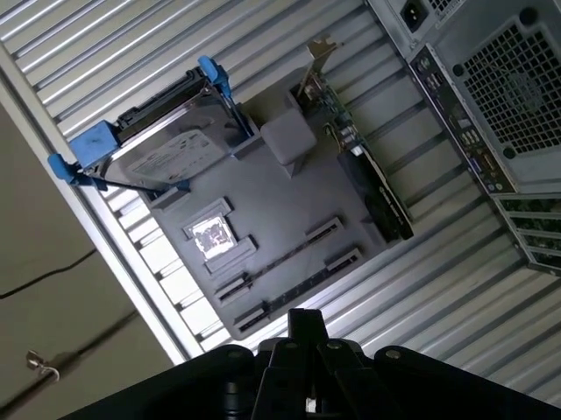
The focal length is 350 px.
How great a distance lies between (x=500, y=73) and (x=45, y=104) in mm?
426

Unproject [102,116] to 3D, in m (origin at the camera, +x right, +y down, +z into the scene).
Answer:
(-0.187, -0.102, 0.362)

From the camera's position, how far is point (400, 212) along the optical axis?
0.283 metres

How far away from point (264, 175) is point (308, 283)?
0.120 m

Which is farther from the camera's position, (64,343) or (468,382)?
(64,343)

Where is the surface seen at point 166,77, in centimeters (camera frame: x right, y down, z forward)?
(-12.0, -14.3, 36.0)

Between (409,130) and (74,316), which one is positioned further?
(74,316)

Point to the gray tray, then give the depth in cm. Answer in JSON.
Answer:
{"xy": [289, 197], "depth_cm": 35.4}

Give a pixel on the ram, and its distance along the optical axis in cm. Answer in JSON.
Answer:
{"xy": [279, 259], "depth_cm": 35.6}

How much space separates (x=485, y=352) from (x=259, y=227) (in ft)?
0.902

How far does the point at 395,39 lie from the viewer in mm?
348

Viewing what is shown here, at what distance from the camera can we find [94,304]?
116.7 centimetres

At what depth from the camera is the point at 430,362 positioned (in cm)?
10.0

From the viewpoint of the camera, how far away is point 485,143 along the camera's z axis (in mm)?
306

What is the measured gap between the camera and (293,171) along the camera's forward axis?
343 mm

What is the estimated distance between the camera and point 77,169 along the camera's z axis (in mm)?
210

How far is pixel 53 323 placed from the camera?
1.174 metres

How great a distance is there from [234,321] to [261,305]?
0.113 ft

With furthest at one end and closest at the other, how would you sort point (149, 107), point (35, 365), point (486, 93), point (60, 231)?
1. point (60, 231)
2. point (35, 365)
3. point (486, 93)
4. point (149, 107)
